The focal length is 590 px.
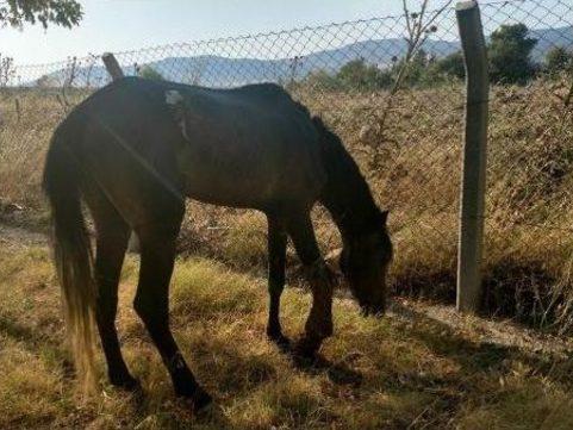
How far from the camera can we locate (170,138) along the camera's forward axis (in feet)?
9.90

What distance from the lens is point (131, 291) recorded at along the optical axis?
449cm

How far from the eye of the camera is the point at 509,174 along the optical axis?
490 cm

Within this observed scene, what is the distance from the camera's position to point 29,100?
47.2 ft

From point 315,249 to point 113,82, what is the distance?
1516 mm

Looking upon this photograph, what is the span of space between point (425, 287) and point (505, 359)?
47.9 inches

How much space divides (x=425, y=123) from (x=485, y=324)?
3.38 metres

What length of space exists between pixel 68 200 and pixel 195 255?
9.03 feet

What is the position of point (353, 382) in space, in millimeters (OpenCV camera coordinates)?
(368, 930, 3300)

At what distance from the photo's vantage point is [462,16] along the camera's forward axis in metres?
3.73

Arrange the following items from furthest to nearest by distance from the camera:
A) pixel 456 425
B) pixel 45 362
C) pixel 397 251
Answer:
pixel 397 251, pixel 45 362, pixel 456 425

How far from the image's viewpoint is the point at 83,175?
121 inches

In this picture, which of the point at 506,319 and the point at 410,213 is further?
the point at 410,213

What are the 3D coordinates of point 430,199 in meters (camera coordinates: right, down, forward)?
(1.26, -0.14, 5.25)

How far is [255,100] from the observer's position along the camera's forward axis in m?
3.62

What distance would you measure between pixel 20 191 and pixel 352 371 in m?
6.30

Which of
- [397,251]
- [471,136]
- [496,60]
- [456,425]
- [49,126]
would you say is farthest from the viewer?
[496,60]

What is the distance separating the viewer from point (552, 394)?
2.96 m

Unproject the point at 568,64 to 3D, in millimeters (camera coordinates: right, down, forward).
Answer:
(2657, -1415, 5721)

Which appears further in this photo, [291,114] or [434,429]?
[291,114]

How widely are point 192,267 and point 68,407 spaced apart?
185 centimetres

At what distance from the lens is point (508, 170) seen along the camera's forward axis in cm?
500

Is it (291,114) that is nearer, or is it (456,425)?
(456,425)
